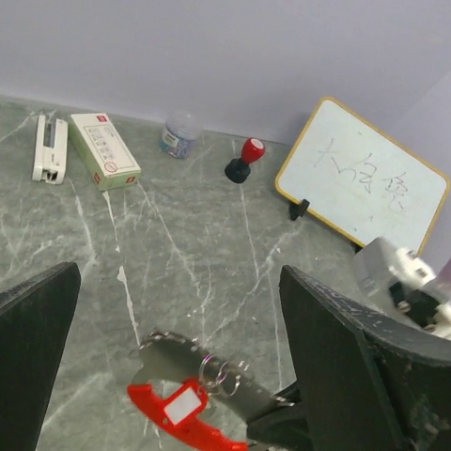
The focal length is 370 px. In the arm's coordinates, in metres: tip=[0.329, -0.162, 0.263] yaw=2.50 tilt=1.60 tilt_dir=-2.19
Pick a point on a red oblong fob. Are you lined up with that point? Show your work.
Red oblong fob: at (174, 413)
Going straight down, the gripper lands at: (72, 423)
Error right in the image ≈ 0.060 m
Error up in the image ≈ -0.005 m (as if seen from straight overhead; perspective puts the point's pixel above the landing spot)
Image right, in the arm's axes = (cos(yaw), sin(yaw)) = (cos(2.50), sin(2.50)) = (-0.801, 0.598)
Image up, in the arm's axes = (-sin(yaw), cos(yaw)) = (-0.598, -0.801)
Move = error right × image right + error up × image up = 0.060 × (-0.801, 0.598) + (-0.005) × (-0.598, -0.801) = (-0.045, 0.040) m
Target = tip + move = (0.329, -0.162) + (-0.045, 0.040) = (0.284, -0.122) m
Length of the move = √((-0.045)² + 0.040²) = 0.060 m
Lined up (within 0.02 m)? 0.060 ≥ 0.02, so no
